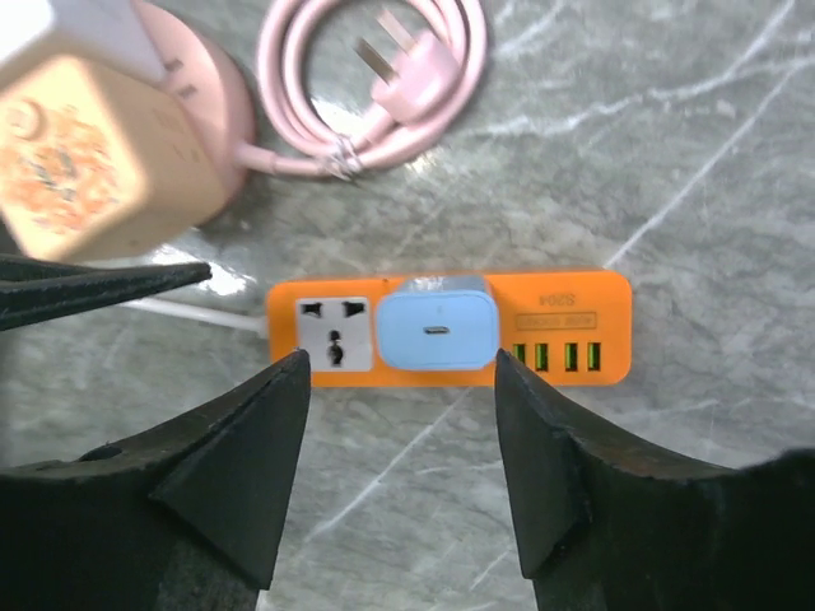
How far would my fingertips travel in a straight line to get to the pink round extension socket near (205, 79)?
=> Approximately 159 millimeters
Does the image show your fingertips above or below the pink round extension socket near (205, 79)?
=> Below
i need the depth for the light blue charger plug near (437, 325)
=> Approximately 175 millimeters
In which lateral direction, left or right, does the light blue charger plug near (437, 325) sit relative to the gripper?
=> Right
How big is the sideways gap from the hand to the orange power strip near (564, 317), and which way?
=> Right by 67 millimeters
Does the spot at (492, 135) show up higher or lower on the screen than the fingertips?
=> Higher
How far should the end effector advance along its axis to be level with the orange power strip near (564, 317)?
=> Approximately 49 millimeters
